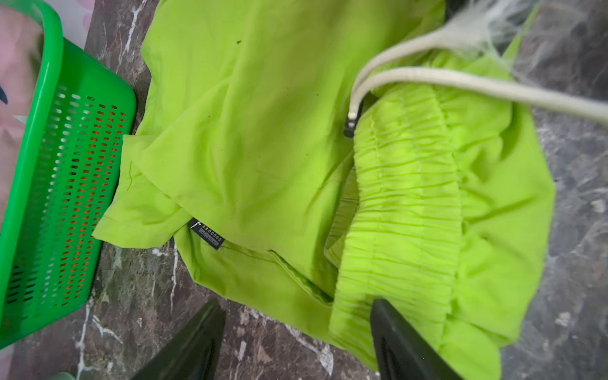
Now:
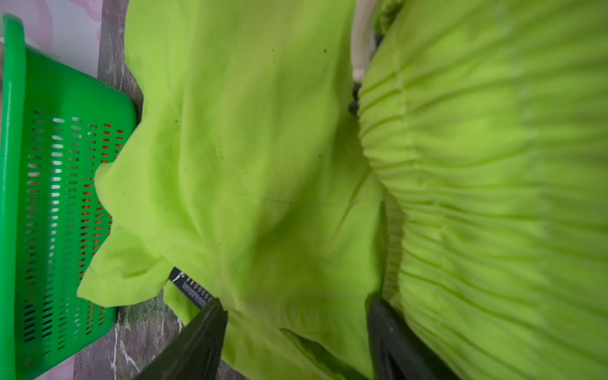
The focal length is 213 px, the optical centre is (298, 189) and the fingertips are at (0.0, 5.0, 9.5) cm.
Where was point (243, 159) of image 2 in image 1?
[258, 148]
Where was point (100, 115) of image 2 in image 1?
[109, 98]
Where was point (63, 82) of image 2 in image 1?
[83, 66]
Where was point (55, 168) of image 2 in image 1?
[64, 138]
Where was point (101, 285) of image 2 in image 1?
[119, 230]
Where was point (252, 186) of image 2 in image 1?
[262, 166]
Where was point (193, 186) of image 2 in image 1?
[226, 162]
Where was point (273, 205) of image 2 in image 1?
[275, 180]
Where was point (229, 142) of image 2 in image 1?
[251, 136]
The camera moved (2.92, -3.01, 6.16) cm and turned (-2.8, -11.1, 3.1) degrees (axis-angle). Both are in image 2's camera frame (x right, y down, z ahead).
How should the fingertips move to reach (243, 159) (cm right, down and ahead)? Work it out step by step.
Same point in image 1: (258, 148)
Lens distortion: small
With the camera's turn undone = (258, 148) rotated by (2.8, 11.1, -3.1) degrees = (297, 139)
Parallax in x = 297 − 243 = 54 px
Pixels from centre = 297 − 298 = -1 px
Depth = (focal length × move right − pixels from centre × move ahead) ÷ parallax = (213 × 2.92 − (-1) × 6.16) ÷ 54 = (621.96 − (-6.16)) ÷ 54 = 628.12 ÷ 54 = 11.6 cm
Right of the camera = (x − centre x) × depth ÷ focal length = (243 − 298) × 11.6 ÷ 213 = -3.0 cm
Down from the camera = (y − centre y) × depth ÷ focal length = (159 − 189) × 11.6 ÷ 213 = -1.6 cm
From the fingertips = (right, down, depth) − fingertips = (-3.0, -1.6, 11.6) − (0.0, 5.0, 9.5) = (-3.0, -6.6, 2.1) cm
Is that point where the fingertips would close? no
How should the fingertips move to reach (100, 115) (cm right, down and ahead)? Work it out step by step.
Same point in image 1: (109, 98)
Lens distortion: small
With the camera's turn undone = (109, 98) rotated by (2.8, 11.1, -3.1) degrees = (166, 107)
Parallax in x = 166 − 100 = 66 px
Pixels from centre = 166 − 298 = -132 px
Depth = (focal length × move right − pixels from centre × move ahead) ÷ parallax = (213 × 2.92 − (-132) × 6.16) ÷ 66 = (621.96 − (-813.12)) ÷ 66 = 1435.08 ÷ 66 = 21.7 cm
Right of the camera ≈ -20.2 cm
Down from the camera ≈ -7.0 cm
From the fingertips = (right, down, depth) − fingertips = (-20.2, -7.0, 21.7) − (0.0, 5.0, 9.5) = (-20.2, -12.0, 12.2) cm
Is that point where the fingertips would close? no
